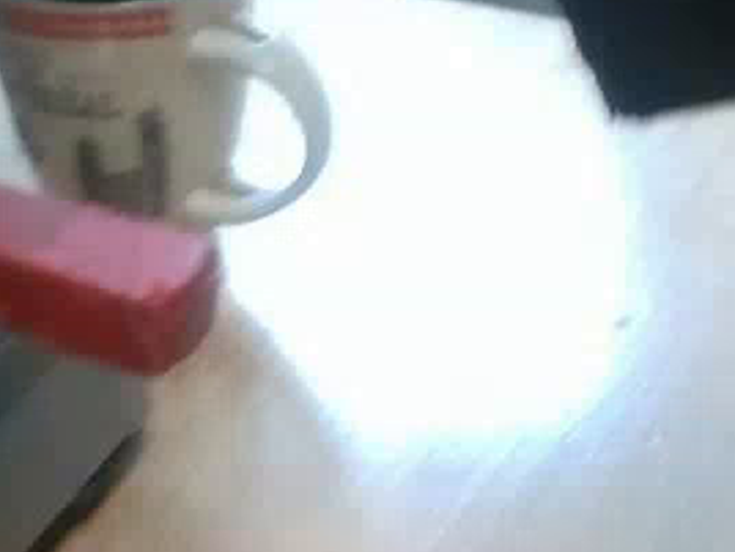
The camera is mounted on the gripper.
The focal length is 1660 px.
<question>So how far away from us is the surface at 366,149 in this picture?</question>
<answer>Looks like 59.1 centimetres.</answer>
<question>Estimate how far from the lens the mug @ 133,59 is.</question>
<answer>I'd say 46.5 centimetres.</answer>
<question>Of the surface at 678,374 and the surface at 453,119, which lies nearer to the camera?</question>
<answer>The surface at 678,374, it seems.</answer>
